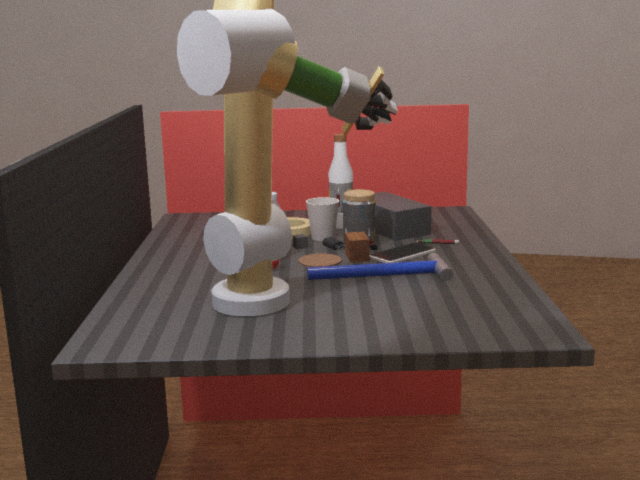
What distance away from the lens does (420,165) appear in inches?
89.09

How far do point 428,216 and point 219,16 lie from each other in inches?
39.38

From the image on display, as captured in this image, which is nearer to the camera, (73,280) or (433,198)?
(73,280)

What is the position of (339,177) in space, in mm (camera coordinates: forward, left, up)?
(1943, -48, 153)

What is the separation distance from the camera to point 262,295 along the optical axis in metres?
1.403

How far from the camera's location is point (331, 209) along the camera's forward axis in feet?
6.060

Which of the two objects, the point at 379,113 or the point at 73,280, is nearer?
the point at 379,113

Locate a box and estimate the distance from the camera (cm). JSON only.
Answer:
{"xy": [401, 217], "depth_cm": 185.0}

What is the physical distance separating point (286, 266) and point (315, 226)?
20.9 centimetres

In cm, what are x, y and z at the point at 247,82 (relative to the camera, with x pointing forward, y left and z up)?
(103.2, 9.4, 20.5)

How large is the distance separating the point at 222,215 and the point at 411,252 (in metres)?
0.521

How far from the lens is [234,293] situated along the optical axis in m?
1.417

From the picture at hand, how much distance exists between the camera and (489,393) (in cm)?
260.6

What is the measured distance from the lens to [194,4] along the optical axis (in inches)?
164.99

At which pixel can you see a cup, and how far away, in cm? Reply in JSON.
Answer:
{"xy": [322, 217], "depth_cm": 184.8}

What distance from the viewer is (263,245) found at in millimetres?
1384

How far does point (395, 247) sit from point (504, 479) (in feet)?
2.527

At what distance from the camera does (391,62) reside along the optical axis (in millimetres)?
4029

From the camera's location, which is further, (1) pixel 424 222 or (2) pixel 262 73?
(1) pixel 424 222
